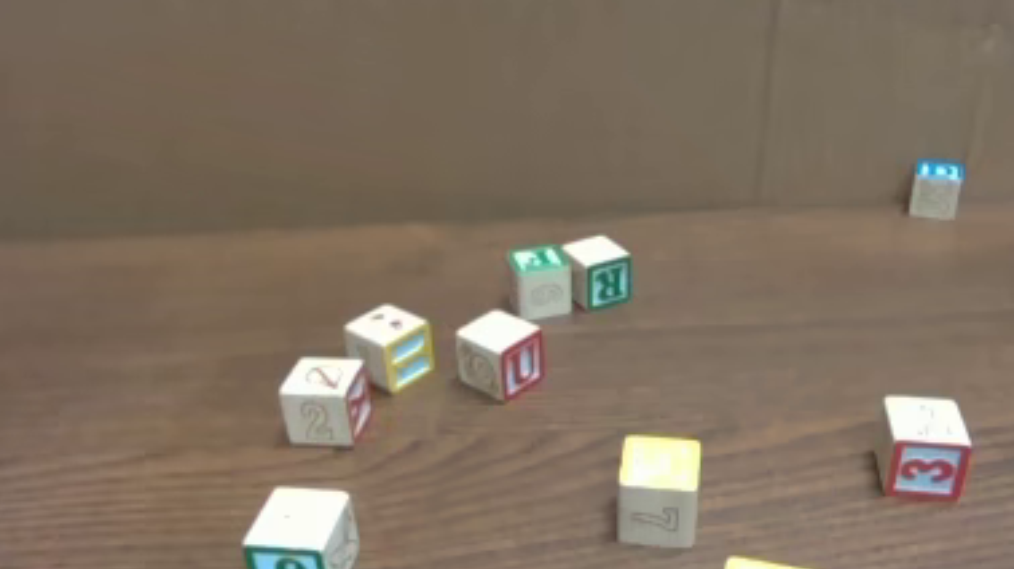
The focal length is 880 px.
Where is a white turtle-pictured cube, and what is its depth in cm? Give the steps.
Pixel: (301, 538)
Edge pixels: (245, 547), (358, 547)
Apparent span = 358 - 245 = 113 px
True span: about 4.0 cm
Distance from the camera = focal length * true span / apparent span = 880 * 4.0 / 113 = 31.2 cm
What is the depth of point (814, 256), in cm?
55.9
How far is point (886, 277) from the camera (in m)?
0.53
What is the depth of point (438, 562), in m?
0.34
